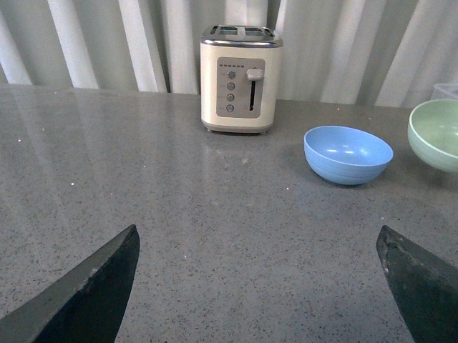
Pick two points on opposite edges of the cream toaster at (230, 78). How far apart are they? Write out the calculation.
Real size: about 14.2 cm
Edges: (201, 77), (277, 80)
Size in the image = sqrt((277 - 201)^2 + (80 - 77)^2) = 76 px
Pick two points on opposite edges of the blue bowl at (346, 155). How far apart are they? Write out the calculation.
Real size: about 11.8 cm
Edges: (304, 147), (387, 164)
Size in the image = sqrt((387 - 304)^2 + (164 - 147)^2) = 85 px
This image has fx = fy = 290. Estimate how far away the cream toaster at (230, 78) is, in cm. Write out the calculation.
Distance = focal length * real size / size in the image = 290 * 14.2 / 76 = 54.2 cm
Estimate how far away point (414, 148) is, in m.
0.438
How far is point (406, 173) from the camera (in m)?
0.484
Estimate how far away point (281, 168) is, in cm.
48.3
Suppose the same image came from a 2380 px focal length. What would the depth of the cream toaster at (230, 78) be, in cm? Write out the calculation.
Distance = focal length * real size / size in the image = 2380 * 14.2 / 76 = 444.7 cm
